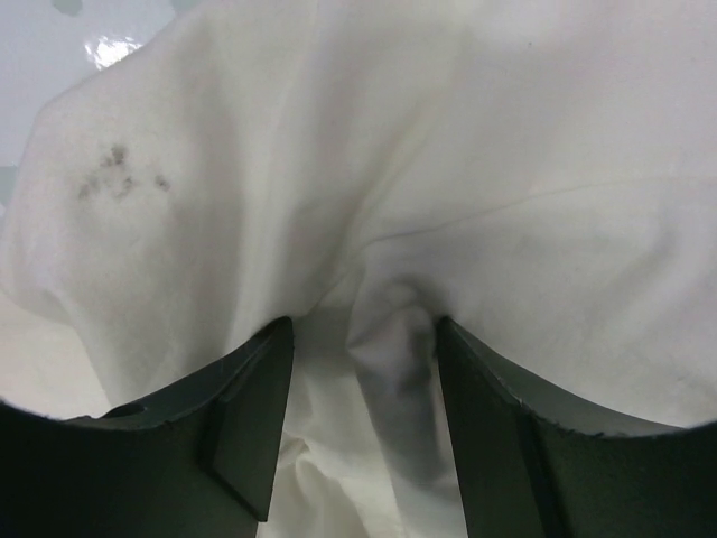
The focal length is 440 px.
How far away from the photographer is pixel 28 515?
0.04 metres

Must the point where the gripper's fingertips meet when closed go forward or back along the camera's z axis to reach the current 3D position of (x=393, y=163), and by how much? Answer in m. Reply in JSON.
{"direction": "back", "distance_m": 0.023}

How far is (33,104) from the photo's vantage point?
0.436 ft

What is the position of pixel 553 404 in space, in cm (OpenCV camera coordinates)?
(3.3, 2.2, 7.7)

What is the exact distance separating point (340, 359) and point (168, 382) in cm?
6.0

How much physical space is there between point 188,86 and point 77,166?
0.04 metres

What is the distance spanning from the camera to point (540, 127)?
12.0cm

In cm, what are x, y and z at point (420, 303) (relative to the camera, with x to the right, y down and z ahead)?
(1.7, 0.9, 13.9)

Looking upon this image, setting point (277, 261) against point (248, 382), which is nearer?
point (248, 382)

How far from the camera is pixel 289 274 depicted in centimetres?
13.6

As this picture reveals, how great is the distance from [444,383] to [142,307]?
99mm

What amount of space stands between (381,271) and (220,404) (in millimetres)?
67

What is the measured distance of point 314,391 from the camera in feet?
0.51

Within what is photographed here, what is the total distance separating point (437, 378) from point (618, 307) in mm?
60

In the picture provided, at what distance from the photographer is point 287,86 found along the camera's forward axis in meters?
0.12

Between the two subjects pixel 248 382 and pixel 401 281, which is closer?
pixel 248 382

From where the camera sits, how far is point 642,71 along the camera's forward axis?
0.378ft

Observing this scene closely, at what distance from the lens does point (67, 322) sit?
153mm

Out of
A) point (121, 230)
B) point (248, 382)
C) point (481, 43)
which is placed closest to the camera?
point (248, 382)

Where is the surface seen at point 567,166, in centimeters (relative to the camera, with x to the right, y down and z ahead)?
(5.6, -3.1, 12.3)

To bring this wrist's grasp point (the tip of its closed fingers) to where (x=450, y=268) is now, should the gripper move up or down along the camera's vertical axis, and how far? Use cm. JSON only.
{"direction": "up", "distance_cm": 2.0}

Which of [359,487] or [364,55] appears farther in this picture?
[359,487]

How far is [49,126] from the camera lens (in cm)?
13.1

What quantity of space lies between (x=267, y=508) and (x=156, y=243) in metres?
0.08

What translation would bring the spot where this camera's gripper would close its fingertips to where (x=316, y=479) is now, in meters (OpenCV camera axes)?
(-0.018, 0.061, 0.020)

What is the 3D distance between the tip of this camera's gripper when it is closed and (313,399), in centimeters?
3.2

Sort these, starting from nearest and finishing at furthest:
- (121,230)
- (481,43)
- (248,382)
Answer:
1. (248,382)
2. (481,43)
3. (121,230)
